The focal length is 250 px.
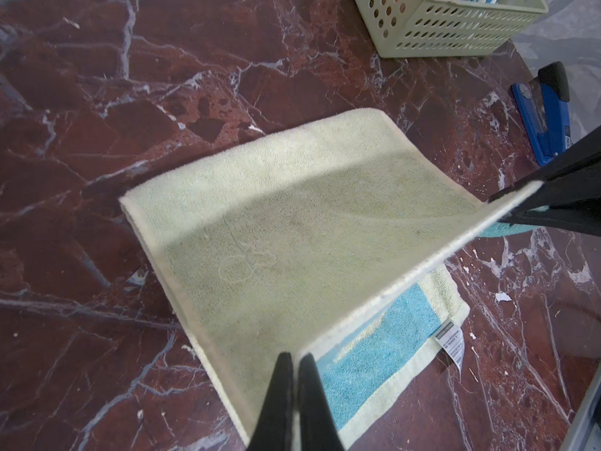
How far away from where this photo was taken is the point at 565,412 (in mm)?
298

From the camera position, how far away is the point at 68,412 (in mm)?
147

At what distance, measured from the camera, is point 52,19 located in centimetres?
19.8

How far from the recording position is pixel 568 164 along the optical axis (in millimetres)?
152

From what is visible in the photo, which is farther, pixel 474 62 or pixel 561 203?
pixel 474 62

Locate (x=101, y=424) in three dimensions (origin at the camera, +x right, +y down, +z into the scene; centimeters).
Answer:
(-11.9, 11.1, 15.1)

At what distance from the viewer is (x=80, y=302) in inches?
6.35

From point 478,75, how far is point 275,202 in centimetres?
43.7

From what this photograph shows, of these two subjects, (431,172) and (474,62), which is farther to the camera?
(474,62)

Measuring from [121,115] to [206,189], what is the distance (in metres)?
0.09

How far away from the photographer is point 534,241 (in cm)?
36.3

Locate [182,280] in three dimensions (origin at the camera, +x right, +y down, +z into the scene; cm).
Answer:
(-8.4, 3.6, 17.9)

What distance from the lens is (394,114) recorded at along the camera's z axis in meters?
0.32

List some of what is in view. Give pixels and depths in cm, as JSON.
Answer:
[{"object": "blue stapler", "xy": [542, 113], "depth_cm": 43.1}, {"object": "care label", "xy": [452, 342], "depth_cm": 25.5}]

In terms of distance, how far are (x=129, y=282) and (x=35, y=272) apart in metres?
0.05

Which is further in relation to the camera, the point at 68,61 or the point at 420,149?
the point at 420,149

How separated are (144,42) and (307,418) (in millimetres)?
287

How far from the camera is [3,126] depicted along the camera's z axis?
169mm
